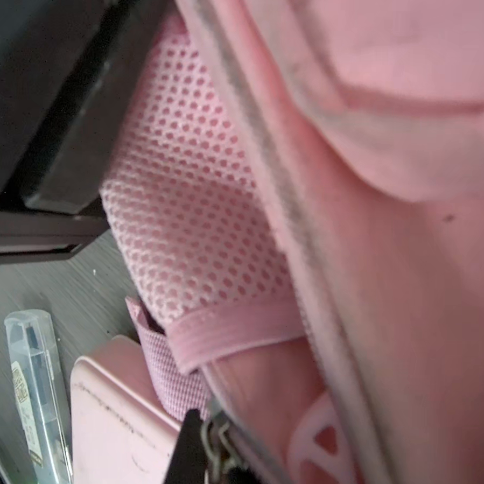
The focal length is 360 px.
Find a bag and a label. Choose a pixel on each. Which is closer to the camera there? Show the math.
Bag: pixel (408, 93), depth ≈ 5.4 cm
Label: pixel (24, 405), depth ≈ 25.4 cm
Comparison: 5.4 < 25.4
Closer: bag
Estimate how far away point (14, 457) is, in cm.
34.0
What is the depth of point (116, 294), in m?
0.199
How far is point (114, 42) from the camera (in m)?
0.062
